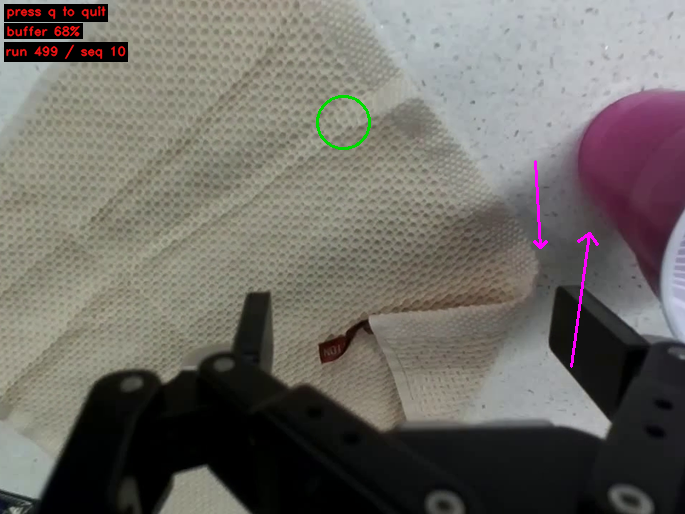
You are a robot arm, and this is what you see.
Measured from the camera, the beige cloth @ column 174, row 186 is 10.8 in away.
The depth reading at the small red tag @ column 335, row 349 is 12.1 in.
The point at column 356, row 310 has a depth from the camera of 12.0 in.
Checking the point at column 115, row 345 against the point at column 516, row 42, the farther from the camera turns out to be the point at column 115, row 345.
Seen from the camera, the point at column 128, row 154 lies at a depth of 10.6 in.
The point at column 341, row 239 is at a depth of 11.2 in.
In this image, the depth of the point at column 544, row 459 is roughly 3.5 in.
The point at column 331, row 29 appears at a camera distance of 9.4 in.
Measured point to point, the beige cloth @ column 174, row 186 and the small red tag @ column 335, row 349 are 5.1 in apart.
